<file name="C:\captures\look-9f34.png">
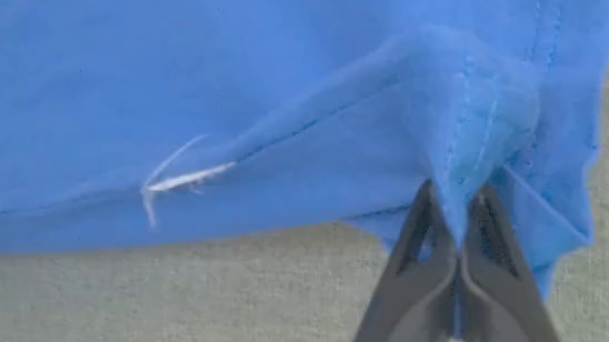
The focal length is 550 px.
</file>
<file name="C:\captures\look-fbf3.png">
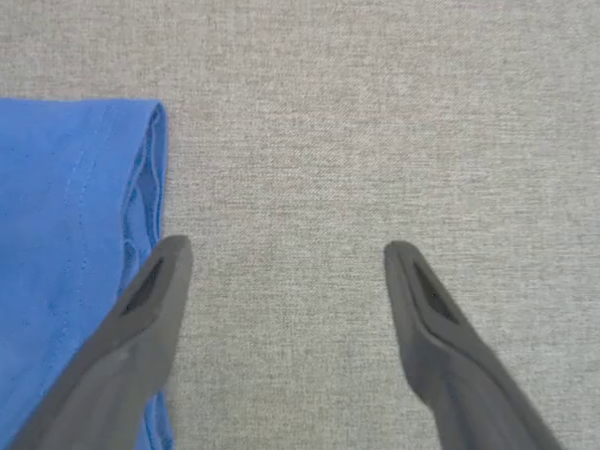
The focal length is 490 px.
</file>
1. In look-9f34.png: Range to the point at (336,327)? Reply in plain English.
The point at (336,327) sits about 0.171m away.
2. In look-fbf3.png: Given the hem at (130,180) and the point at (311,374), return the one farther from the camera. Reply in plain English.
The point at (311,374) lies farther out.
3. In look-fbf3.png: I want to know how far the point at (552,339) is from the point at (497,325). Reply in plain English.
0.020m
